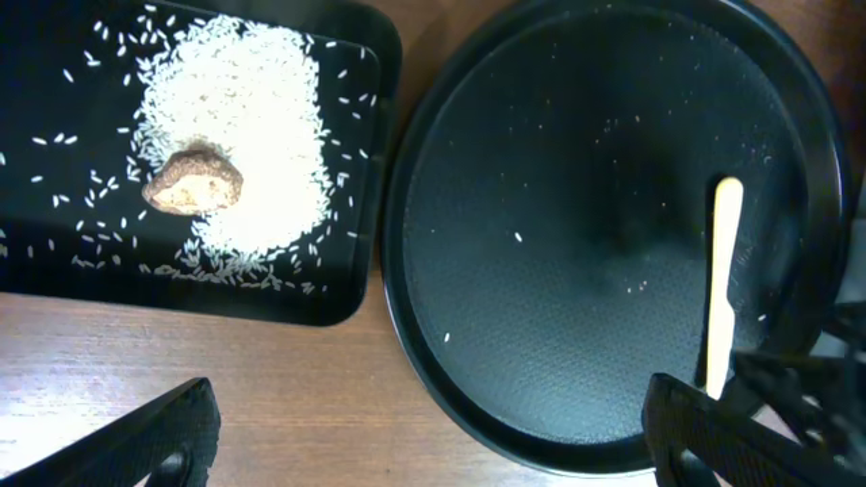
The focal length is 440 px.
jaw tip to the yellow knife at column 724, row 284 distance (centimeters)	34.5
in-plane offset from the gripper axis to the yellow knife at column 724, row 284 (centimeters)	right: 23.2 and down: 11.0
